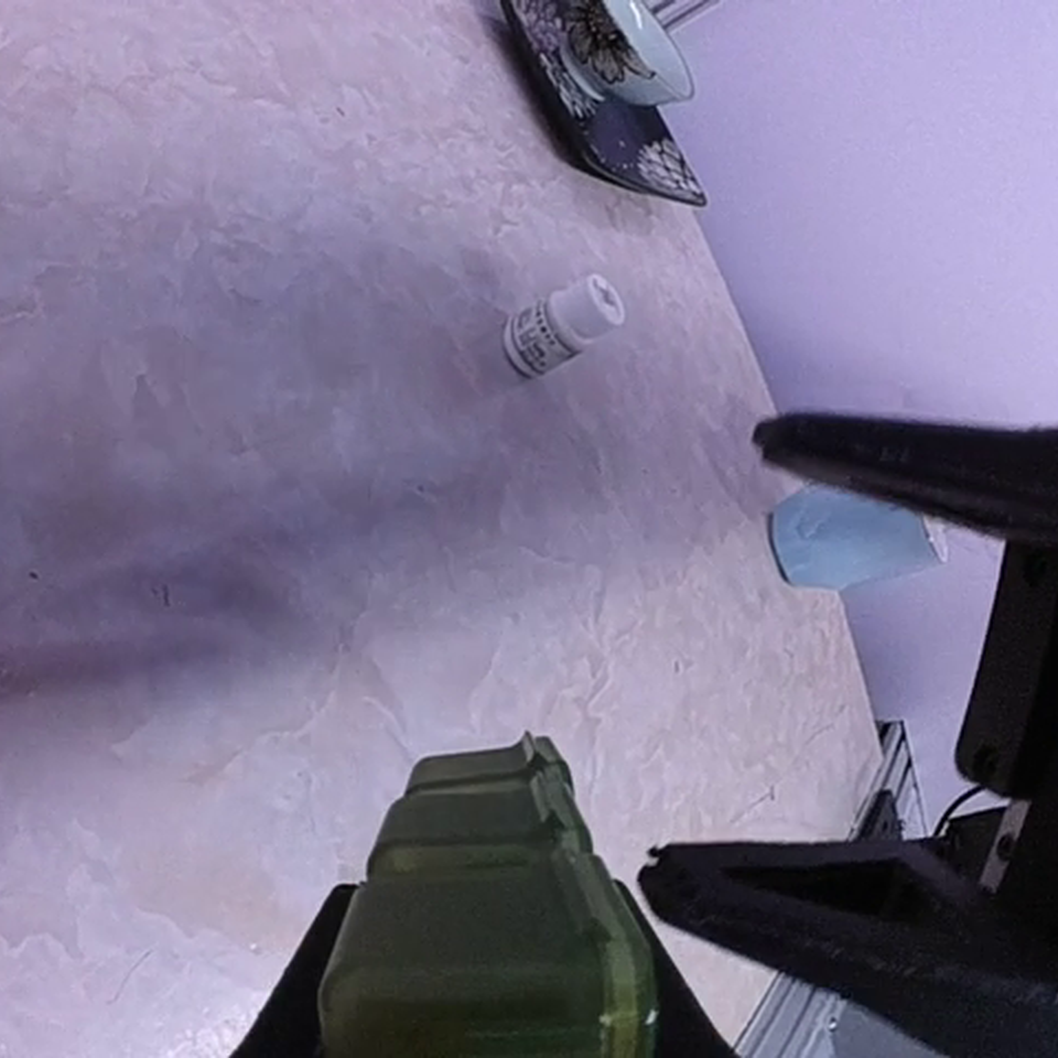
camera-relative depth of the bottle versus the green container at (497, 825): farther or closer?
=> farther
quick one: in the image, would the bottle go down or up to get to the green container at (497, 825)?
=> down
